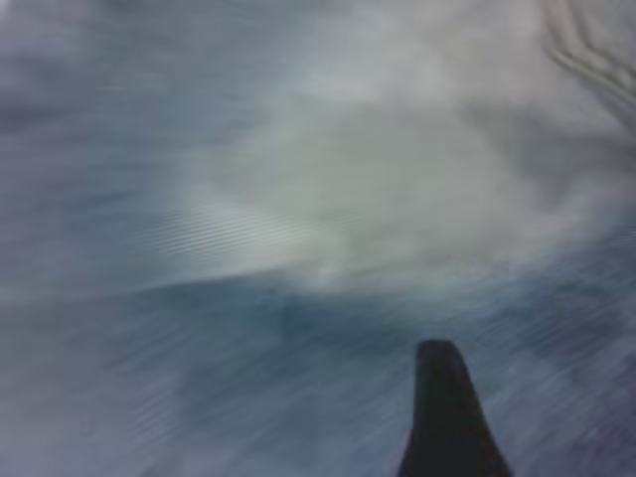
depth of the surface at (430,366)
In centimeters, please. 11.2 centimeters.
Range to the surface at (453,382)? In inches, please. 4.2 inches.
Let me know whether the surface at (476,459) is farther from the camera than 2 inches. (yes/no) Yes.
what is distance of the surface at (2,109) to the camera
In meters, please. 0.180 meters.
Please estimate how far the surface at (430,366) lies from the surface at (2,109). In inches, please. 5.7 inches.
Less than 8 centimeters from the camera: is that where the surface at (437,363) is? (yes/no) No.
